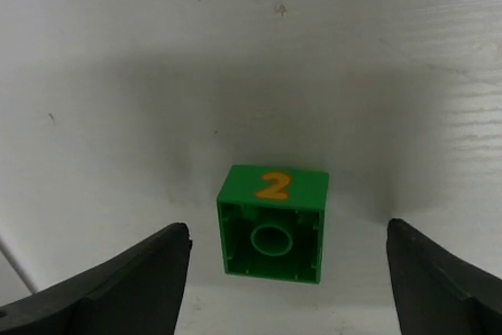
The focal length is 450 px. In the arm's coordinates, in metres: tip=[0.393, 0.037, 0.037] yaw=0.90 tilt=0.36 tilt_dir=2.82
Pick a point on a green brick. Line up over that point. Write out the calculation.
Green brick: pixel (270, 215)
Where the gripper would land: (287, 230)
Error right in the picture ≈ -0.004 m
Error up in the picture ≈ 0.013 m
Picture right, in the arm's axes = (cos(yaw), sin(yaw)) = (cos(0.90), sin(0.90)) = (0.622, 0.783)
Picture up, in the arm's axes = (-sin(yaw), cos(yaw)) = (-0.783, 0.622)
Move = error right × picture right + error up × picture up = -0.004 × (0.622, 0.783) + 0.013 × (-0.783, 0.622) = (-0.013, 0.005) m
Target = tip + move = (0.393, 0.037) + (-0.013, 0.005) = (0.380, 0.042) m
Length of the move = √((-0.013)² + 0.005²) = 0.014 m
Lined up to begin with (within 0.02 m)? 0.014 < 0.02, so yes
